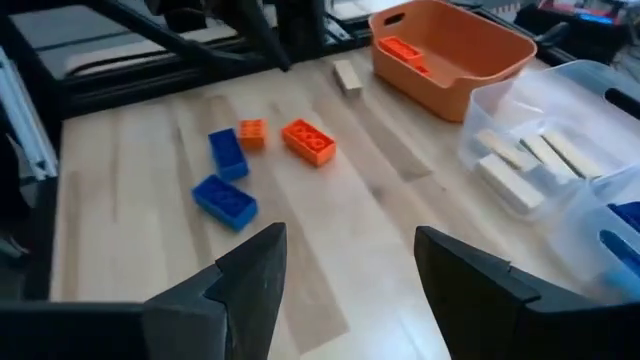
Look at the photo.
1. For the blue block at (230, 205), is its width over 7cm?
No.
2. For the orange block at (305, 139), is its width over 6cm?
No.
3. Estimate the true distance between the orange-red block at (405, 53) and the orange block at (305, 139). A rough figure will do.
21cm.
4. Which one is more in the foreground, the orange-red block at (405, 53) or the blue block at (230, 205)?
The blue block.
